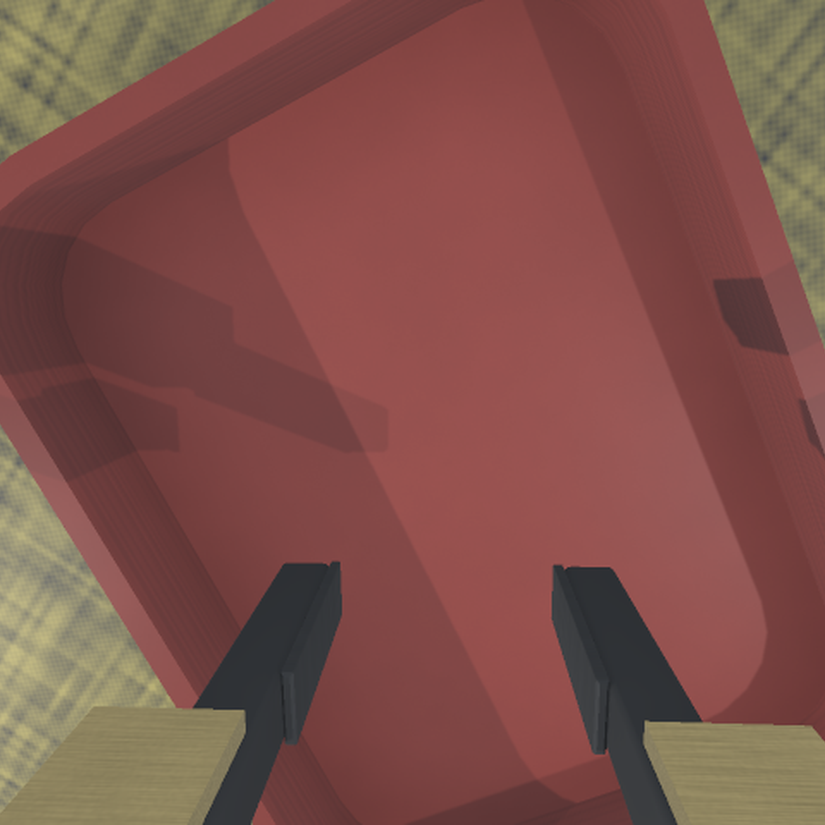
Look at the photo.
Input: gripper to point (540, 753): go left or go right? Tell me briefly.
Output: It's right for point (540, 753).
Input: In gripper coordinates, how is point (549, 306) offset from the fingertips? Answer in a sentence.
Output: That's 3.0 cm to the right, 6.2 cm up and 5.9 cm forward.
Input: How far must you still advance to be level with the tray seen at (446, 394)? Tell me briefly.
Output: 6.0 cm in the pointing direction.
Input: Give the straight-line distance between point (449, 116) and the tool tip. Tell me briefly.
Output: Around 12.8 cm, I'd say.
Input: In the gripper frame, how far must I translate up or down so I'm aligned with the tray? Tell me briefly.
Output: Moving 3.5 cm up aligns it.
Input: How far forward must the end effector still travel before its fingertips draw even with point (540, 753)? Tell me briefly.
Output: 6.3 cm ahead.
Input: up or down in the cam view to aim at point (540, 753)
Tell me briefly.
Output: Down.
